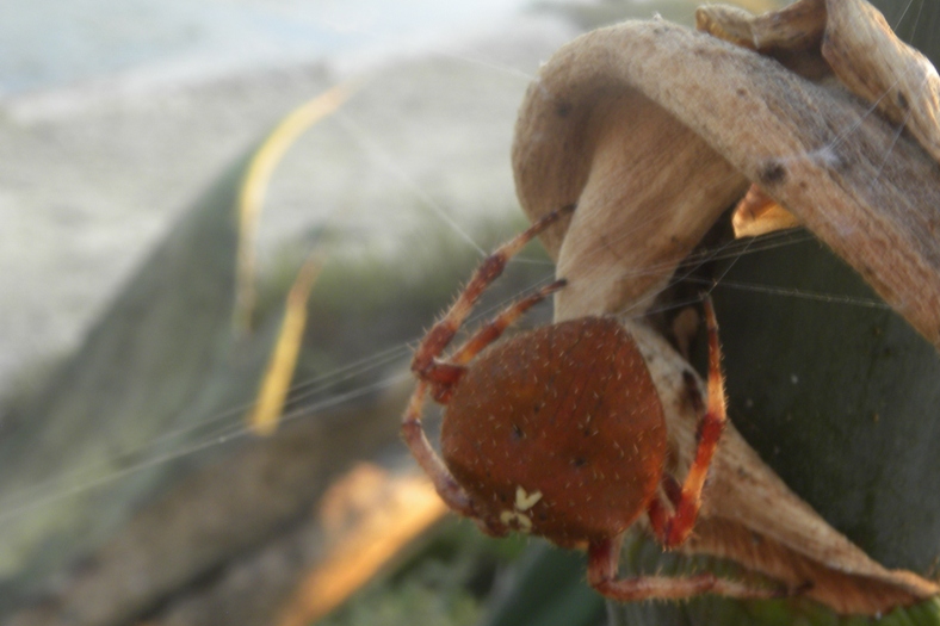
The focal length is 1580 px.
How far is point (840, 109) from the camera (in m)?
0.065
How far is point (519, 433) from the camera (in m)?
0.102
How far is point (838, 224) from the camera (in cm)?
6.3
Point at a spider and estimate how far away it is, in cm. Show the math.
Location: (563, 435)
Edges: (439, 321), (765, 596)
Apparent size = √((765 - 439)² + (596 - 321)²) = 426 px
Real size ≈ 2.7 cm
Distance = focal length × real size / apparent size = 1580 × 2.7 / 426 = 10.0 cm
